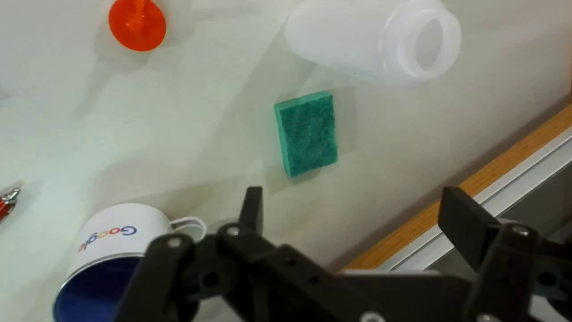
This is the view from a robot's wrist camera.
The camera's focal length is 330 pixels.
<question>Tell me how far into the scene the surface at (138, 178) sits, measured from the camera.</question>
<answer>12.6 inches</answer>
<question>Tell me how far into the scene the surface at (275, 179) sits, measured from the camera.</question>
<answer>14.9 inches</answer>
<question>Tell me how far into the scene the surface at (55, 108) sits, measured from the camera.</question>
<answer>10.6 inches</answer>
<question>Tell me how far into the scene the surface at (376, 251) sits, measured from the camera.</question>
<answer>14.5 inches</answer>
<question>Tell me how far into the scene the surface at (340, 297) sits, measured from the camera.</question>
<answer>3.0 inches</answer>
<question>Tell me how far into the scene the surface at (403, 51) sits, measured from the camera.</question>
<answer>7.4 inches</answer>
